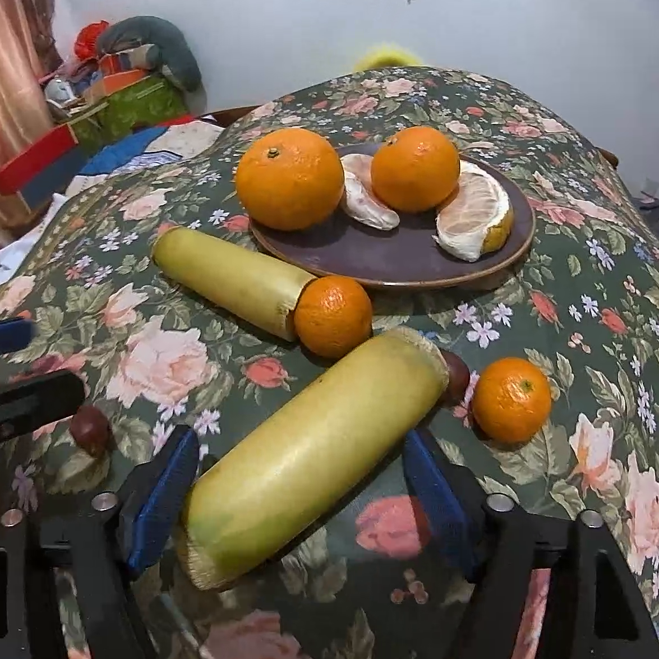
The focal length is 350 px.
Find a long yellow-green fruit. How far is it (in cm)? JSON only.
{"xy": [305, 456], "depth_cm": 10.1}
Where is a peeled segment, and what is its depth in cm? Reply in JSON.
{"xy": [358, 201], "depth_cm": 20.2}
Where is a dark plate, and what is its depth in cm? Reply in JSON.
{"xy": [401, 257], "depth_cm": 18.9}
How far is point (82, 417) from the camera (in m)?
0.136
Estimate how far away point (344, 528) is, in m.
0.110
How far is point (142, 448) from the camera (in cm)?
13.5
